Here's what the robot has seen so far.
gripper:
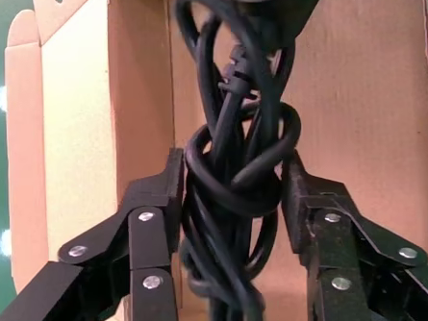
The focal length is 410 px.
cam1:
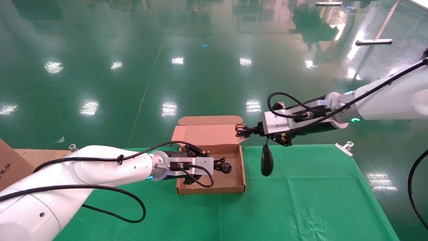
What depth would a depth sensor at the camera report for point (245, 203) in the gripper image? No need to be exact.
14 cm
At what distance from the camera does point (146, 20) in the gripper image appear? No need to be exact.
29 cm
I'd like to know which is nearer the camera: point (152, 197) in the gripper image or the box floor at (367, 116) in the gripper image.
point (152, 197) in the gripper image
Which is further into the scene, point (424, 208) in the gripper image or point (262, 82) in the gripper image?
point (424, 208) in the gripper image
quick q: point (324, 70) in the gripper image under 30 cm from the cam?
yes
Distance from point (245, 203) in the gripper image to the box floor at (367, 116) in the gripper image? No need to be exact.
14 cm
